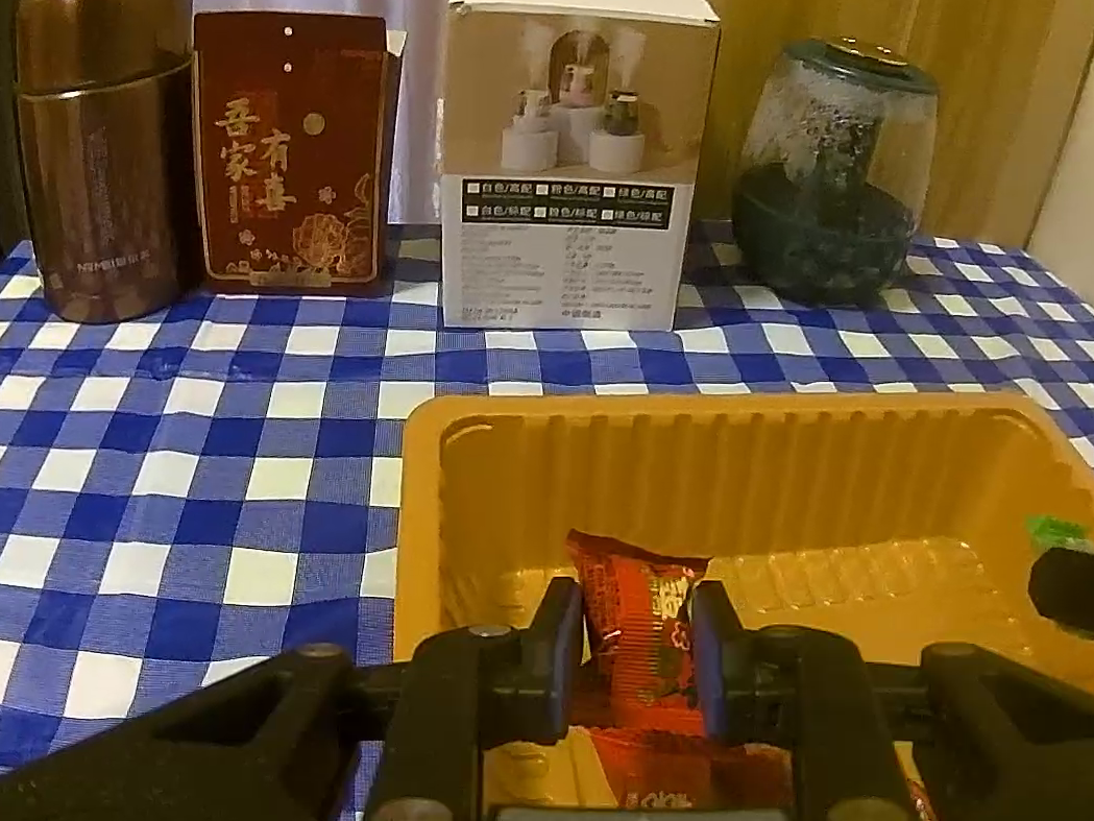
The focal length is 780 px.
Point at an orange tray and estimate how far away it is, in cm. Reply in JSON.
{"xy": [872, 521], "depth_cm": 33.2}
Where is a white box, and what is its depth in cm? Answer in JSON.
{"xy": [577, 82], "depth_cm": 35.9}
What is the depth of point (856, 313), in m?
0.515
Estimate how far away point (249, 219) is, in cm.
39.4
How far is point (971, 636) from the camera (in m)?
0.301
